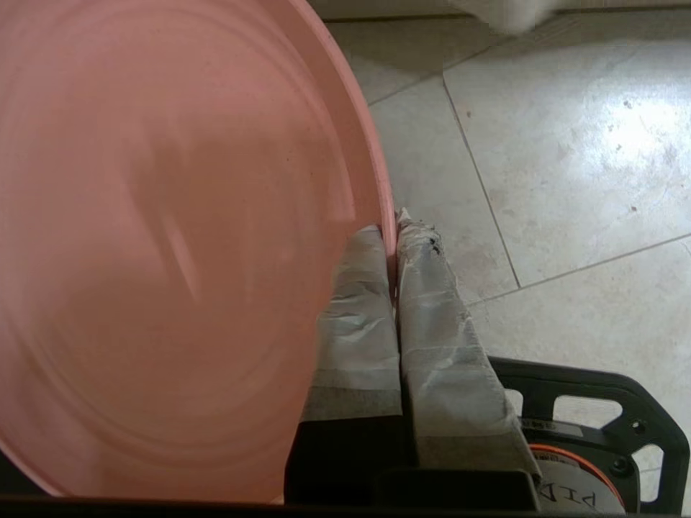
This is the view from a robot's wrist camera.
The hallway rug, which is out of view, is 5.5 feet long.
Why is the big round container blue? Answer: It isn't blue; the big round container is pink.
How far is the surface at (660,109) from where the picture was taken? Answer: 58.2cm
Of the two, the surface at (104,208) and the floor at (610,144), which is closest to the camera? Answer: the surface at (104,208)
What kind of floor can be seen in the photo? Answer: Light-coloured tile
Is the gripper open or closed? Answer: The gripper is nearly closed, with its fingers pinching the rim of the pink container.
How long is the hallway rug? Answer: 5.5 feet
